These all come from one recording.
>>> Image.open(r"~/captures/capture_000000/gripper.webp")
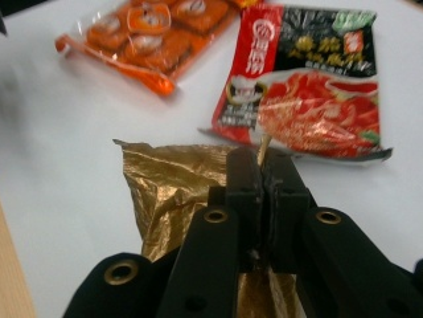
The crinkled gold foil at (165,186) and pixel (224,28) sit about 11.3 inches from each other.
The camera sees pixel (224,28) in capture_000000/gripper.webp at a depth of 13.6 inches.
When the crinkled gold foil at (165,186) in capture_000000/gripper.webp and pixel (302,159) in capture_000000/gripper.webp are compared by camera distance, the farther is pixel (302,159) in capture_000000/gripper.webp.
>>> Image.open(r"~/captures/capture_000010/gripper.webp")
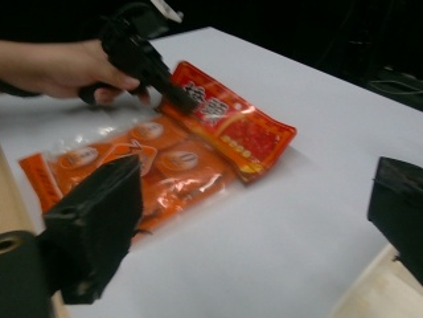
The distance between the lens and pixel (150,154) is 12.6 inches.
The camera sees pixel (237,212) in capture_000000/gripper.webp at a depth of 3.2 inches.
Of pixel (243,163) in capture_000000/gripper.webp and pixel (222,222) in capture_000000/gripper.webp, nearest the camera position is pixel (222,222) in capture_000000/gripper.webp.
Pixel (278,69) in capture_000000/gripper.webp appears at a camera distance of 10.9 inches.
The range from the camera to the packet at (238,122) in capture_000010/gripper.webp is 13.5 inches.
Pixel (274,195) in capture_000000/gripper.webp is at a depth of 3.2 inches.
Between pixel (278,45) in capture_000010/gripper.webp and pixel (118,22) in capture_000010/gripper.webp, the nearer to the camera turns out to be pixel (118,22) in capture_000010/gripper.webp.
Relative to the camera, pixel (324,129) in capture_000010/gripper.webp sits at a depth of 15.0 inches.
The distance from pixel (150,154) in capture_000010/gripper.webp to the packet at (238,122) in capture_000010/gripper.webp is 4.3 inches.
